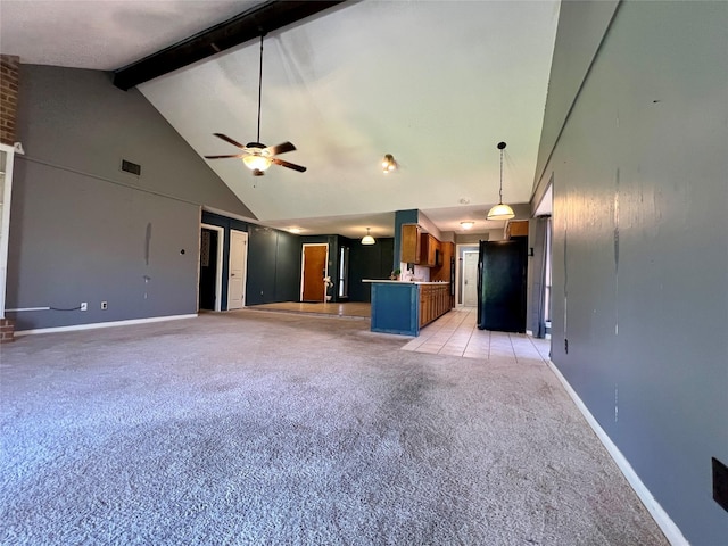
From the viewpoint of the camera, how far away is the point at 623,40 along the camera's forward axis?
154 cm

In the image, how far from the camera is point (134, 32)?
3.92 metres

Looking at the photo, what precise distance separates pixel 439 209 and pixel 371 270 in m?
5.08

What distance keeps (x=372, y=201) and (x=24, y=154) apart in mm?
5642

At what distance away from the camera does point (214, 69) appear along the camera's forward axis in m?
4.80

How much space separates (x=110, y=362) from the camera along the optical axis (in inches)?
119

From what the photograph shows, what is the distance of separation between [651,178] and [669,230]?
287 millimetres

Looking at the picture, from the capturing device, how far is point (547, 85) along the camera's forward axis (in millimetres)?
3818

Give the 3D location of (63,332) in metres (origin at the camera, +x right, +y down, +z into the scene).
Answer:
(-4.65, 0.92, 4.47)

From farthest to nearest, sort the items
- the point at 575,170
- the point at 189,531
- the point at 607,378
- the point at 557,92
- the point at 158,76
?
the point at 158,76
the point at 557,92
the point at 575,170
the point at 607,378
the point at 189,531

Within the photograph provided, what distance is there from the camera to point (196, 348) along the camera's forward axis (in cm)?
369

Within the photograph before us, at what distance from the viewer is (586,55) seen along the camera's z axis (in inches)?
85.0

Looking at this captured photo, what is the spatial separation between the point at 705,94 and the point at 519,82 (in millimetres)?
3667

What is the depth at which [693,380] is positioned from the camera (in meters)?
0.97

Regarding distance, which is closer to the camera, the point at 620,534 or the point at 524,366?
the point at 620,534

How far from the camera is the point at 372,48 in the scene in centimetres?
391

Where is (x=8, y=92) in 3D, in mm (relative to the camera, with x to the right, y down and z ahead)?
(-4796, -2433, 3904)

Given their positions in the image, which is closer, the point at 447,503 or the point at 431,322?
the point at 447,503

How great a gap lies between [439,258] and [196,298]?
648cm

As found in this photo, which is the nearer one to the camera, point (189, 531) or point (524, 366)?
point (189, 531)

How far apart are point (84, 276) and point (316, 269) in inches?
262

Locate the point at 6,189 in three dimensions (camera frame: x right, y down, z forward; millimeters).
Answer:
(-4742, -1108, 3836)

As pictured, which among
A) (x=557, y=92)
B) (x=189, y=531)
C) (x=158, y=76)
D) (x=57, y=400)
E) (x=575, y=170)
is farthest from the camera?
(x=158, y=76)
